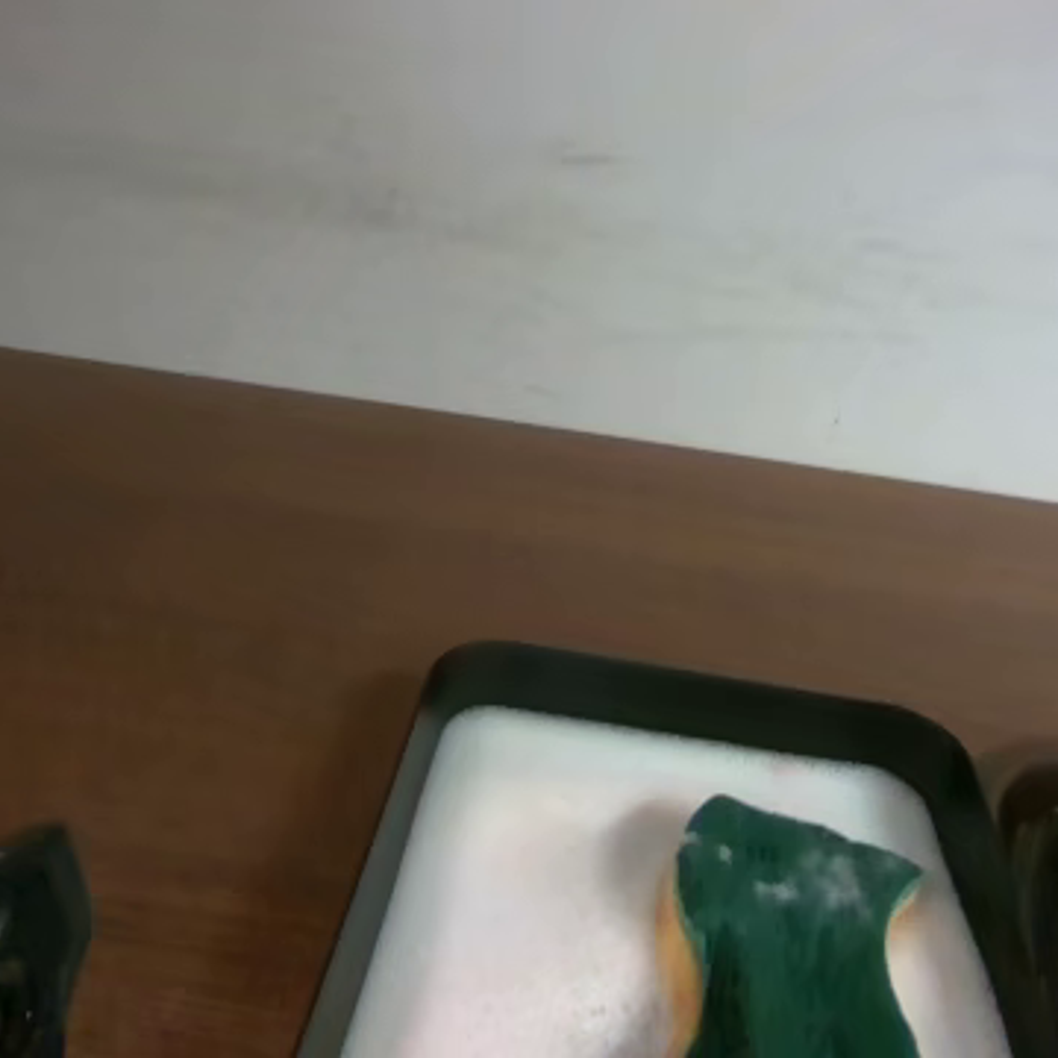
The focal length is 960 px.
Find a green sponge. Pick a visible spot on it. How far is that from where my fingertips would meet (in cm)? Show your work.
Where the fingertips would meet: at (556, 869), depth ≈ 9.5 cm
Green sponge: at (786, 897), depth ≈ 26.5 cm
Forward = object depth − fingertip depth = 26.5 − 9.5 = 17.0 cm
Right of the fingertips ≈ 6.2 cm
Down from the fingertips ≈ 6.8 cm
Straight-line distance = √(forward² + right² + down²) = √(17.0² + 6.2² + 6.8²) = 19.3 cm
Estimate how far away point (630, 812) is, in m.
0.317
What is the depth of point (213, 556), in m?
0.433
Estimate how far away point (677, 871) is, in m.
0.270
